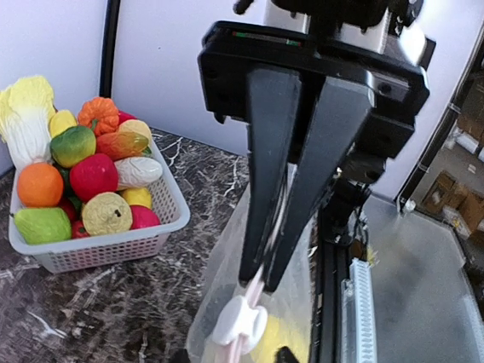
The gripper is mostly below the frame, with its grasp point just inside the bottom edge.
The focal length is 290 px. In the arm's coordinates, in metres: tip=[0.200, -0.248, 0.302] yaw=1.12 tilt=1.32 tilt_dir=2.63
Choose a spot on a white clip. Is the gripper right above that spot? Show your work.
White clip: pixel (238, 319)
Going straight down, the gripper lands at: (233, 360)
Offset right in the picture ~ -0.002 m
Offset up in the picture ~ 0.009 m
Picture right, in the arm's axes = (cos(yaw), sin(yaw)) = (cos(1.12), sin(1.12)) = (0.436, 0.900)
Picture up, in the arm's axes = (-sin(yaw), cos(yaw)) = (-0.900, 0.436)
Move = offset right * picture right + offset up * picture up = -0.002 * (0.436, 0.900) + 0.009 * (-0.900, 0.436) = (-0.009, 0.002) m
Goal = tip + move = (0.200, -0.248) + (-0.009, 0.002) = (0.191, -0.246) m
Distance to move = sqrt((-0.009)**2 + 0.002**2) = 0.009 m
Lined up (within 0.02 m)? 0.009 < 0.02, so yes
